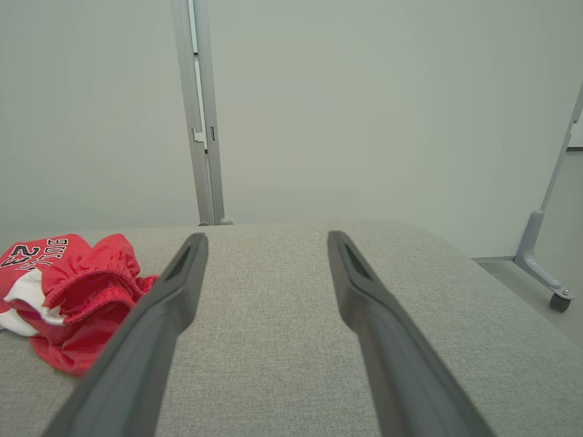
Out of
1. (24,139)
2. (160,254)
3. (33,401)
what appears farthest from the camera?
(24,139)

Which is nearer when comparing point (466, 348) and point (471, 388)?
point (471, 388)

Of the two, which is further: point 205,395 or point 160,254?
point 160,254

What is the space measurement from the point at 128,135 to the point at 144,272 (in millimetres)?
514

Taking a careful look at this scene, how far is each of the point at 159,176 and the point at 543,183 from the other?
1109 millimetres

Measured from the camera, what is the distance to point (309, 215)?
89.3 centimetres

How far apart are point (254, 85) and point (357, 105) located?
0.270 meters

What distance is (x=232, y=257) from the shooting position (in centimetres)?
41.5

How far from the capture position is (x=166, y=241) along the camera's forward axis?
0.455 m

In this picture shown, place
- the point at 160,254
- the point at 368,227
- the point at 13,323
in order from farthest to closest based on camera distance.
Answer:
the point at 368,227
the point at 160,254
the point at 13,323

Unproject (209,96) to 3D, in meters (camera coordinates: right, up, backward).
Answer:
(-0.204, 0.308, -0.731)

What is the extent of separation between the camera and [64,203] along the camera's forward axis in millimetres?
765

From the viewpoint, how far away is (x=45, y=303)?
0.682 ft

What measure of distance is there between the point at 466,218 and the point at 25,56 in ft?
4.142

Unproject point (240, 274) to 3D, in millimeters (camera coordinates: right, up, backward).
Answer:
(-65, -72, -377)

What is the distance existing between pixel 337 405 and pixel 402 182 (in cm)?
74.9

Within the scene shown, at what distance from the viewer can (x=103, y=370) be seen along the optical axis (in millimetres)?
56

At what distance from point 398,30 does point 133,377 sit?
34.59 inches

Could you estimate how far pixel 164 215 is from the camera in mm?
822

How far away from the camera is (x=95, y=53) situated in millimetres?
645

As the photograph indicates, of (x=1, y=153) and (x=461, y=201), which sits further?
(x=461, y=201)

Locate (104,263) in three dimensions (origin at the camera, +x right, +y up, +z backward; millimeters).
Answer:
(-158, -38, -237)

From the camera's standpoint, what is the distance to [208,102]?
2.415 ft
